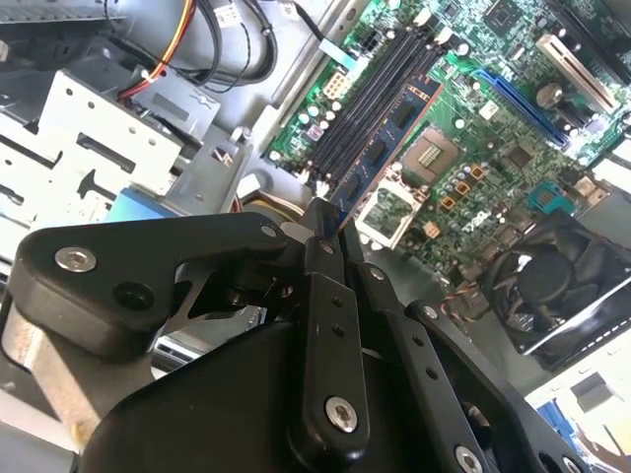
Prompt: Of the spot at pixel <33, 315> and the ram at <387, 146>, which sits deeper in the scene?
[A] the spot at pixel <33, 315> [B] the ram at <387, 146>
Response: B

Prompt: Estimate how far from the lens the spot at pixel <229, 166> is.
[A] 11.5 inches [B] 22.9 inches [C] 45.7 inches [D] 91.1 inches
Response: A

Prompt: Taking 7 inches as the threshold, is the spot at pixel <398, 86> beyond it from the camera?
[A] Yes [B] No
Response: A

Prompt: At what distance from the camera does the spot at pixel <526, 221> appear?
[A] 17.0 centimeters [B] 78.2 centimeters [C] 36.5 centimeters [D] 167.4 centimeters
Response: C

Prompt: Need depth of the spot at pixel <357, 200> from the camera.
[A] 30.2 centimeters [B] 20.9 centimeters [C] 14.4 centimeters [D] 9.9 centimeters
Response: C

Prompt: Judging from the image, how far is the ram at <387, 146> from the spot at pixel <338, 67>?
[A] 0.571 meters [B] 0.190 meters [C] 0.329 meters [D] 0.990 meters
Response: B

